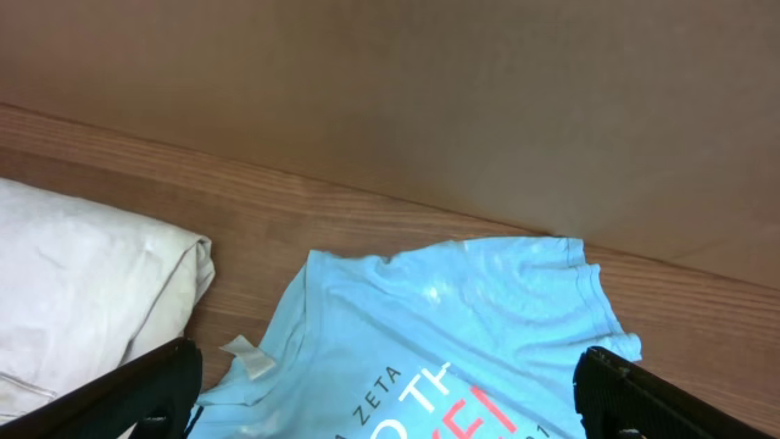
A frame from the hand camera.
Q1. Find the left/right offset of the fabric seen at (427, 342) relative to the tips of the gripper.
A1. right: 3.7 cm

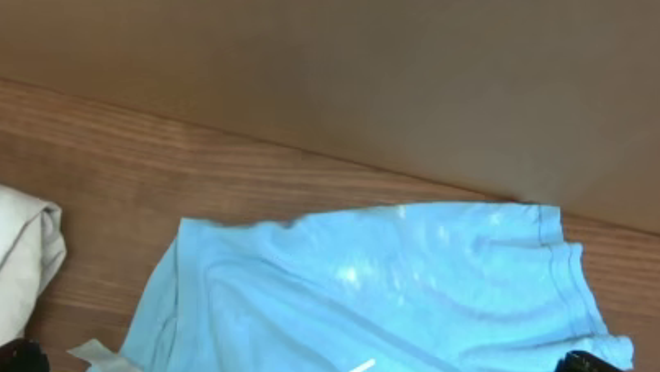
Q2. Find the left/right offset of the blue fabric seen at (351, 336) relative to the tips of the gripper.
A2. right: 3.7 cm

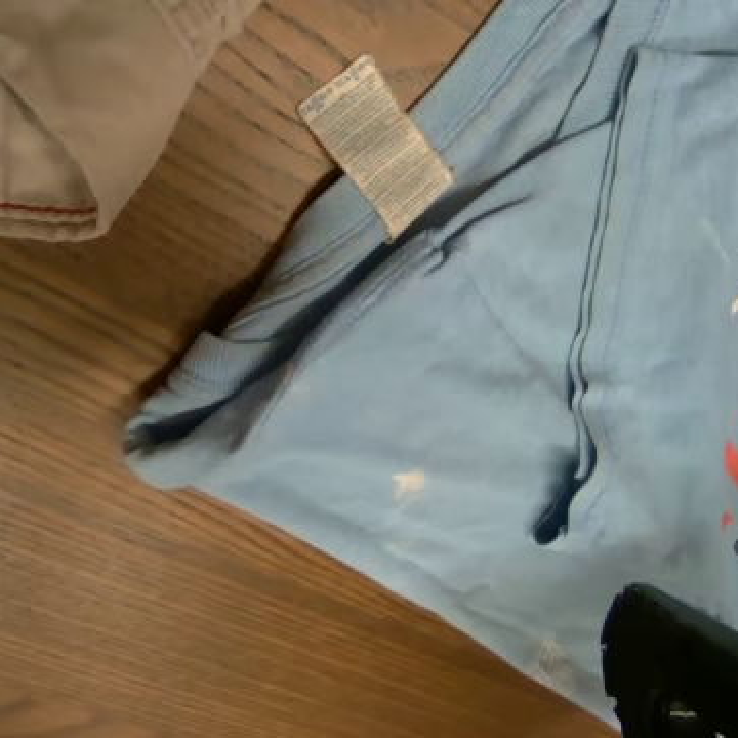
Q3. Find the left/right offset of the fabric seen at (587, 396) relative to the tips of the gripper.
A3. right: 11.0 cm

